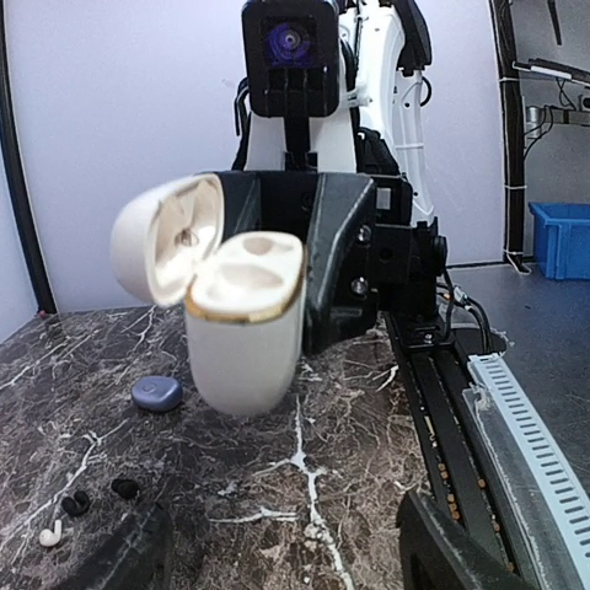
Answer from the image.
Should the hand be moved left or right to match up with the dark earbud at column 127, row 488?
left
In which lateral direction, left or right, does the white stemmed earbud at column 49, row 537 sit relative to the gripper?
left
how far is the small blue-grey oval case at column 156, row 393 off the gripper centerline, left or right?
left 13.8 centimeters
How far up or down in the gripper frame must the TCP shift to be aligned with the white charging case at column 241, row 285?
up 5.5 centimeters
